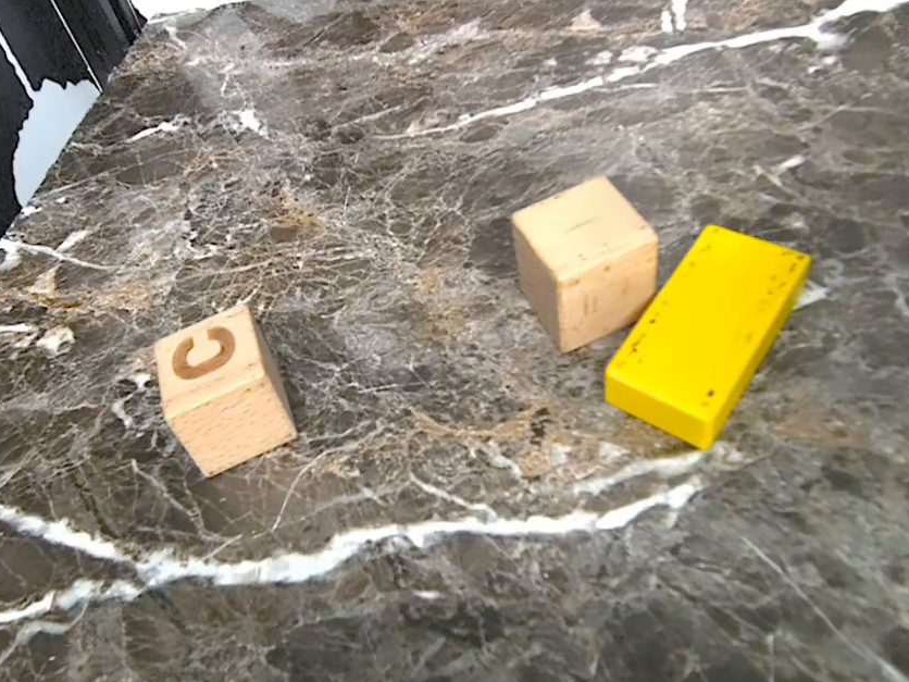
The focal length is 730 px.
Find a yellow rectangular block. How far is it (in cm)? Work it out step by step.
Pixel: (680, 371)
Edge pixels: (650, 422), (758, 240)
Apparent size = sqrt((758 - 650)^2 + (422 - 240)^2) = 212 px
Actual size ≈ 5.8 cm
Depth = focal length * actual size / apparent size = 730 * 5.8 / 212 = 20.0 cm
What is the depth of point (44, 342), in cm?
27.6
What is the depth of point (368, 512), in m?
0.197
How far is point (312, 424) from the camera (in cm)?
22.0
